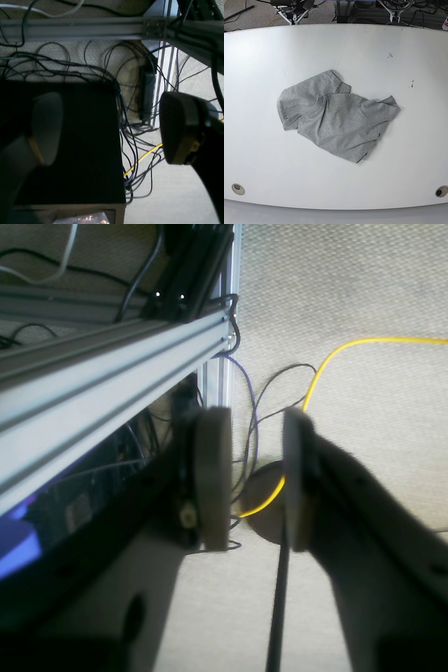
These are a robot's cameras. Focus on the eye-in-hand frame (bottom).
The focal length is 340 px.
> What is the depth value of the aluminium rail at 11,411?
18.6 centimetres
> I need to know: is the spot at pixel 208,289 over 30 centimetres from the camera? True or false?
true
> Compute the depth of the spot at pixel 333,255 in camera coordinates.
53.8 centimetres
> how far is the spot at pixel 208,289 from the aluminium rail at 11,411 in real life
32.9 centimetres
